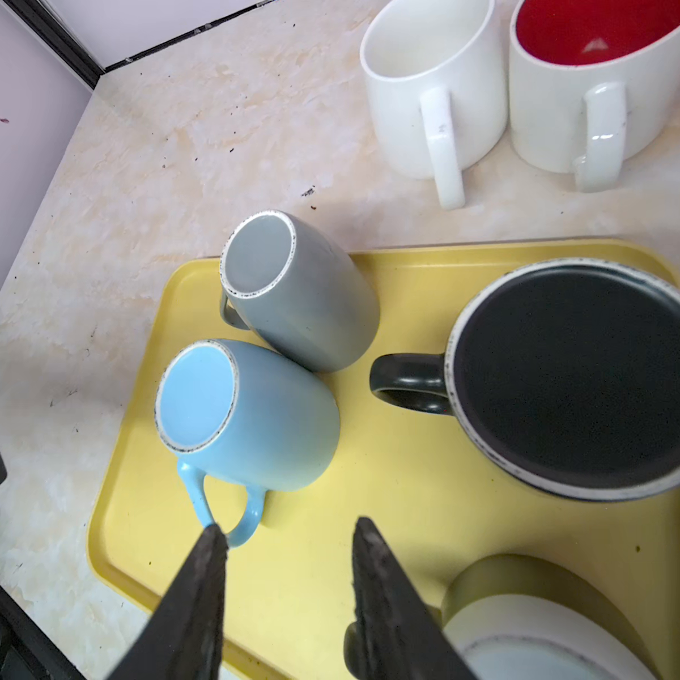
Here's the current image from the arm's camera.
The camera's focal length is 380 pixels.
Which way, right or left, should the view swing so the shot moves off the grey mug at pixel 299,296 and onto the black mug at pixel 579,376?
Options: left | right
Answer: right
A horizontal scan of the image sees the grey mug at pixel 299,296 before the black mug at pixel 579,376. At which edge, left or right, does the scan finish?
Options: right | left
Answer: right
